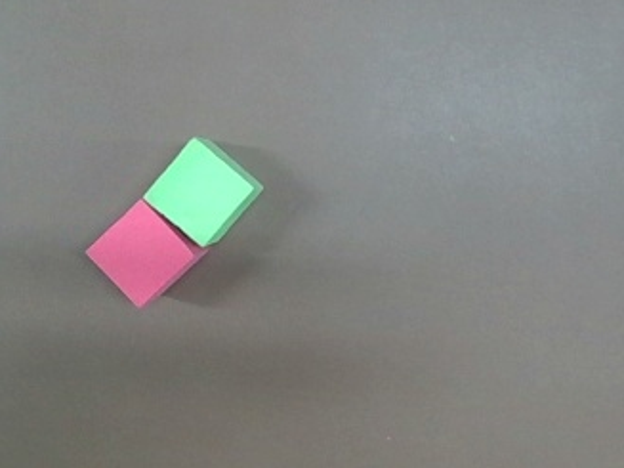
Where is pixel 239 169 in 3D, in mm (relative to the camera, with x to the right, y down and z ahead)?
(-55, -50, 578)

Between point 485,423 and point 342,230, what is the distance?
0.666 feet

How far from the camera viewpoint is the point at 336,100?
0.598 meters

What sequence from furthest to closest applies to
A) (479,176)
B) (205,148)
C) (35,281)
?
(35,281)
(479,176)
(205,148)

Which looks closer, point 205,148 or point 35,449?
point 205,148

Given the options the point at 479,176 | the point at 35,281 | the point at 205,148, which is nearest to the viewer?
the point at 205,148

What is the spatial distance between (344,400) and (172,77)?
0.302 metres

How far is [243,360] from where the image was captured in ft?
2.057

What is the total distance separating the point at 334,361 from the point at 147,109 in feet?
0.847

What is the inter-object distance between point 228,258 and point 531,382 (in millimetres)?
274

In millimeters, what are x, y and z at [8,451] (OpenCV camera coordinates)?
(-259, 187, 653)

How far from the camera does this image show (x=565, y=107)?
583 mm

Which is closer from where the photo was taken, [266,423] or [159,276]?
[159,276]

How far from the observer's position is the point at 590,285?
596 mm

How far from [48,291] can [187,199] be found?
16.8 centimetres

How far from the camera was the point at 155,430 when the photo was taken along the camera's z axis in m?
0.640

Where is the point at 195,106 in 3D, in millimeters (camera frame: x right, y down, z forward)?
(-94, -104, 608)

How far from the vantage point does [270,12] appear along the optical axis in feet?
1.952

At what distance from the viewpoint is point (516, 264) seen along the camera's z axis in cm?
59.9

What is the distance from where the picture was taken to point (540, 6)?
576 mm

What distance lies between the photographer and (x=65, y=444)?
2.125ft

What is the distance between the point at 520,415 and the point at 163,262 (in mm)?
319
